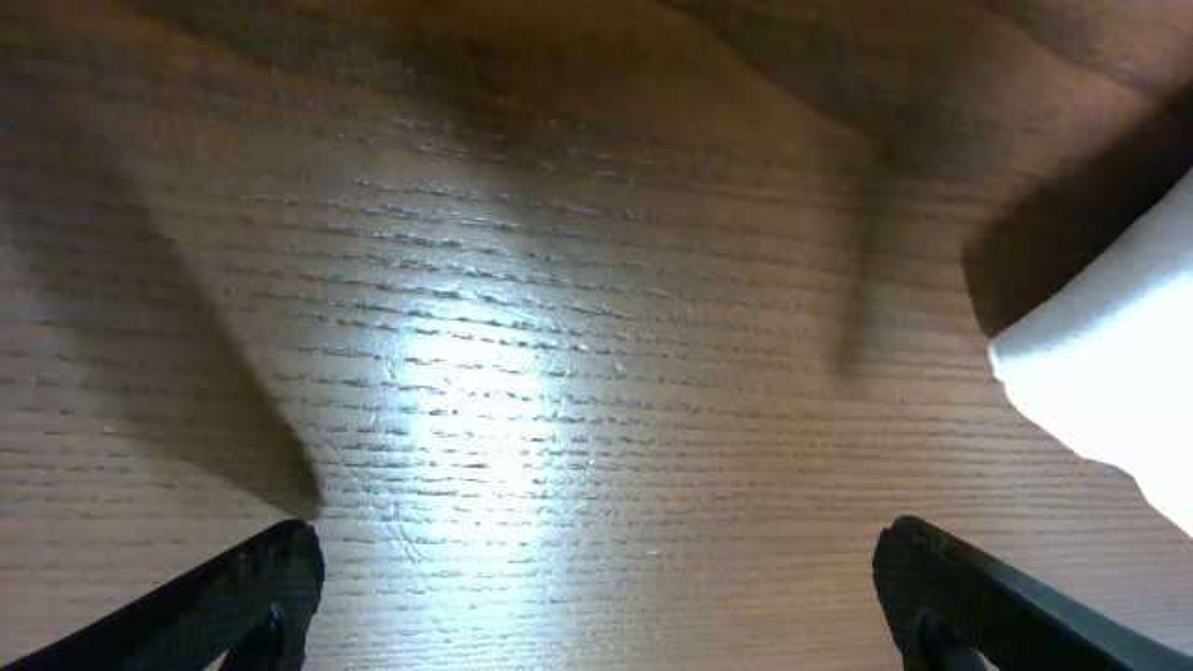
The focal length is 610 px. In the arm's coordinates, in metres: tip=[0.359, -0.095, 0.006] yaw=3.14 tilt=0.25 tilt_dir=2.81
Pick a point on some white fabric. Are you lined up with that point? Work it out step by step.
White fabric: at (1091, 360)
Going straight down, the gripper lands at: (573, 478)
Offset right in the picture ≈ 0.085 m
Offset up in the picture ≈ 0.024 m
Picture right, in the arm's axes = (cos(yaw), sin(yaw)) = (cos(3.14), sin(3.14)) = (-1.000, 0.002)
Picture up, in the arm's axes = (-sin(yaw), cos(yaw)) = (-0.002, -1.000)
Move = offset right × picture right + offset up × picture up = 0.085 × (-1.000, 0.002) + 0.024 × (-0.002, -1.000) = (-0.085, -0.024) m
Goal = tip + move = (0.359, -0.095) + (-0.085, -0.024) = (0.274, -0.119) m
Distance to move = √((-0.085)² + (-0.024)²) = 0.088 m
Lined up (within 0.02 m)? 0.088 ≥ 0.02, so no
